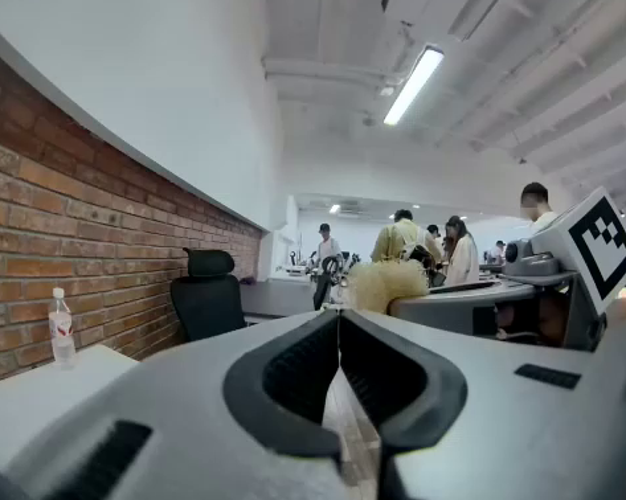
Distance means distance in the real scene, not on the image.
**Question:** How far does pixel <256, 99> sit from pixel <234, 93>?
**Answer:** Roughly 0.51 m in a straight line.

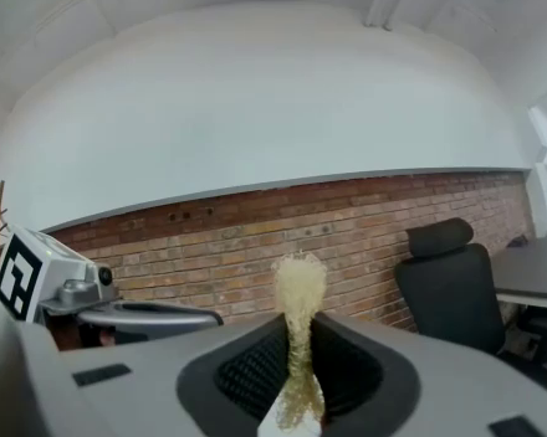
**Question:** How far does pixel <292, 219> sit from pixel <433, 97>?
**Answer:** Roughly 1.31 m in a straight line.

